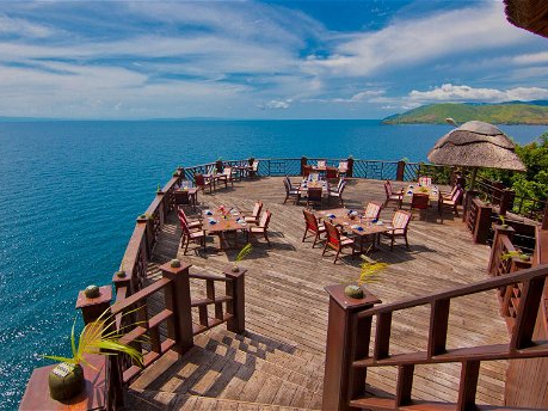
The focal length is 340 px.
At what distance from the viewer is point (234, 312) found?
496 cm

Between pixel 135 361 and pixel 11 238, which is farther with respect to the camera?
pixel 11 238

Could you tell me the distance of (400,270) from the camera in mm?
7519

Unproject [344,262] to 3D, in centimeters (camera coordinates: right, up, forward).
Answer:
(159, -130, 797)

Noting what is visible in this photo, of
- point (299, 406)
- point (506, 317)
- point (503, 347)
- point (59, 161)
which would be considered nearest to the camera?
point (503, 347)

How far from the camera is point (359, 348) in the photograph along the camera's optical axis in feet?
8.43

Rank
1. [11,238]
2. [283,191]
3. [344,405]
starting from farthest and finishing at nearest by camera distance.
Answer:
1. [11,238]
2. [283,191]
3. [344,405]

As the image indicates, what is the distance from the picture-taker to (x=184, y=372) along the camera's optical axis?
395cm

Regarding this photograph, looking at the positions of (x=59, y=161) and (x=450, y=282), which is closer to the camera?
(x=450, y=282)

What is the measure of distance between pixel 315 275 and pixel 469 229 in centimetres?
538

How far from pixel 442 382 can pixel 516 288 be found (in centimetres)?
201

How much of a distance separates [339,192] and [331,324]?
9.72 meters

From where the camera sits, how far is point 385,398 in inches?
104

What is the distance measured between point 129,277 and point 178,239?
5.04 m

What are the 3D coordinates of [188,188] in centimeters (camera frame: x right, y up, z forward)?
(-311, 62, 1211)

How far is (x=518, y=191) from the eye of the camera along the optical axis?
662 inches

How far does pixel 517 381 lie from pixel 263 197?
10642mm

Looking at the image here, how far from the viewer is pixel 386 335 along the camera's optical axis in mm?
2367

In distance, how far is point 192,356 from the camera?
4235mm

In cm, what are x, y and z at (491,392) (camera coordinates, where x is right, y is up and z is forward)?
(248, -215, 412)

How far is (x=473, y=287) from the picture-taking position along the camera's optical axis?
5.61 feet

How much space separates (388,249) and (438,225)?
2.64 meters

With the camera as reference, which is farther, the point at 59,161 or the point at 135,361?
the point at 59,161
